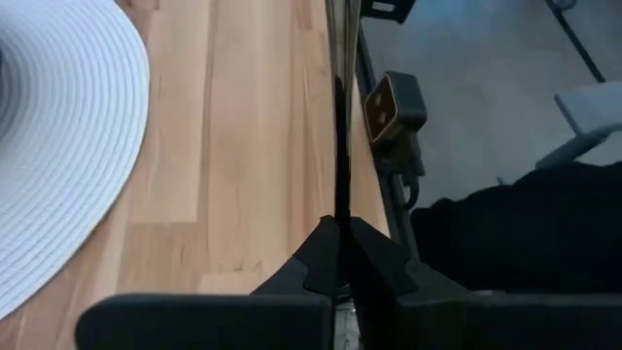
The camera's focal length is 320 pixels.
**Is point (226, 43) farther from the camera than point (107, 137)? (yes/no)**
Yes

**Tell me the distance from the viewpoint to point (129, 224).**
Looks like 20.4 cm.

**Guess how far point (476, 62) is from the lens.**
Its depth is about 150.8 cm.

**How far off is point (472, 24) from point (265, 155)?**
About 183.8 cm, straight-line.

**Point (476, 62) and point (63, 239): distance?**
That's roughly 172.4 cm.

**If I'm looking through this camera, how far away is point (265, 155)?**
Roughly 24.9 cm from the viewpoint.

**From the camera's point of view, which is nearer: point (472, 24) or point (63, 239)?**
Point (63, 239) is closer.

